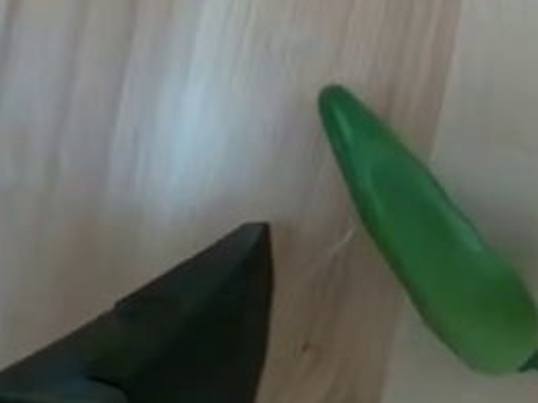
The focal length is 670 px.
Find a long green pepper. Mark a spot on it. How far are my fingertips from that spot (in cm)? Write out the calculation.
Where the fingertips would meet: pixel (431, 259), depth ~ 11.0 cm
Long green pepper: pixel (466, 288), depth ~ 10.5 cm
Ahead = object depth - fingertip depth = 10.5 - 11.0 = -0.5 cm
Right of the fingertips ~ 0.5 cm
Down from the fingertips ~ 0.4 cm
Distance = sqrt(ahead**2 + right**2 + down**2) = sqrt((-0.5)**2 + 0.5**2 + 0.4**2) = 0.8 cm
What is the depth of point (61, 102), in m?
0.116
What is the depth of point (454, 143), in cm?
11.8
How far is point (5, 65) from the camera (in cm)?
11.5
